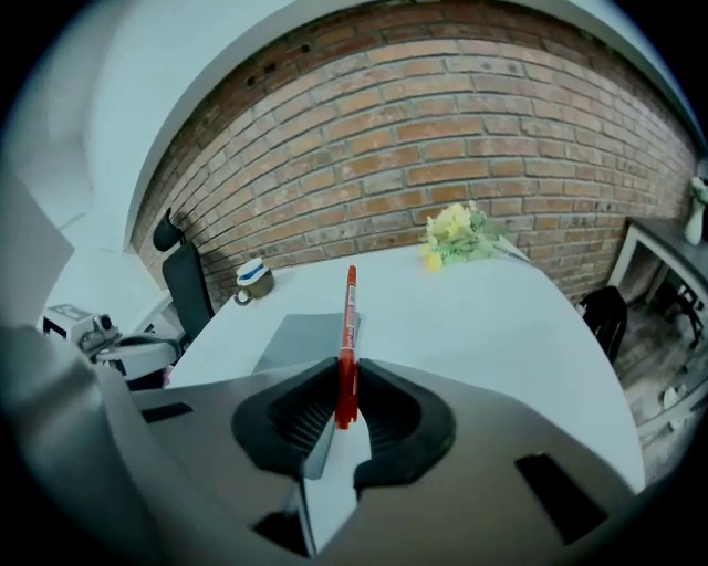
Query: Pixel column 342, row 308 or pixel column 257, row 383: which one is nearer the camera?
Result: pixel column 257, row 383
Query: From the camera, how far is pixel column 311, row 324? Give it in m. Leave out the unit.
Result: 0.271
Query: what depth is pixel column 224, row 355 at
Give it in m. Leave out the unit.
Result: 0.278
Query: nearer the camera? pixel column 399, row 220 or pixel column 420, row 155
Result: pixel column 420, row 155
